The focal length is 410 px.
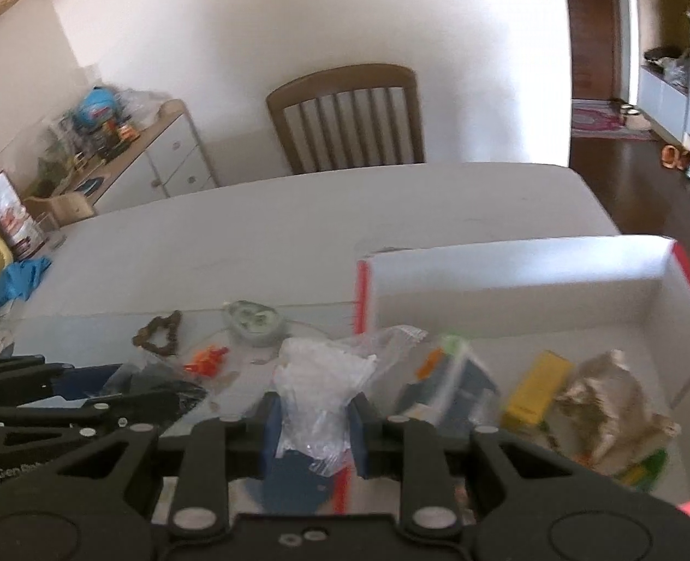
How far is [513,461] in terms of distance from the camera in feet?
0.25

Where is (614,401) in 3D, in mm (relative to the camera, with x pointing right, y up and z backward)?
(192, -81, -232)

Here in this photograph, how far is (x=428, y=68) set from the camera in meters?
1.13

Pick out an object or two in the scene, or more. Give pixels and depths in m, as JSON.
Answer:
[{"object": "white-filled bag", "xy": [319, 388], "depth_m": 0.128}, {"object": "red box", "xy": [532, 284], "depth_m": 0.325}]

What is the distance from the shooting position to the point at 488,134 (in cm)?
126.2

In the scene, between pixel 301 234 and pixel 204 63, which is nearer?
pixel 301 234

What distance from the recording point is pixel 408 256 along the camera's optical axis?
32.0 centimetres

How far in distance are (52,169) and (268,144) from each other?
0.73 meters

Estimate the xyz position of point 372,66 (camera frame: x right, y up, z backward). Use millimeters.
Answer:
(87, 628, -1077)

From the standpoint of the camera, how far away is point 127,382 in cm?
20.2

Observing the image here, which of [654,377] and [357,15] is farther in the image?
[357,15]

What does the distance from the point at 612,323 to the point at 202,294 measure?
1.600 feet

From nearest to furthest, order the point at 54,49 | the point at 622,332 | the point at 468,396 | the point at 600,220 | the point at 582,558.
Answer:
the point at 582,558 → the point at 468,396 → the point at 622,332 → the point at 600,220 → the point at 54,49

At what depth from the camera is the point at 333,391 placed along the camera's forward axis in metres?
0.13

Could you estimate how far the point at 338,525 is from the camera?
54mm

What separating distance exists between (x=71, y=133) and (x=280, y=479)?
1.31 m

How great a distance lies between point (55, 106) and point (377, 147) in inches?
43.97

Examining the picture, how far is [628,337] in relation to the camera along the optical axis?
33.0 centimetres
